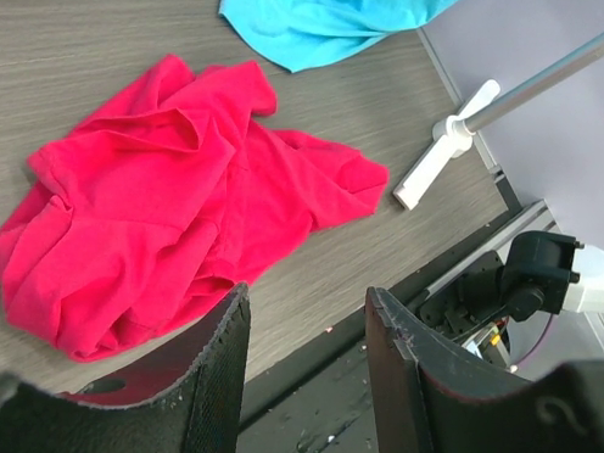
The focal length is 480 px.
* **the red cloth near (168, 201) lateral position vs fingertips:** 0.12 m to the left
* **the red cloth near (168, 201) observed depth:** 0.37 m
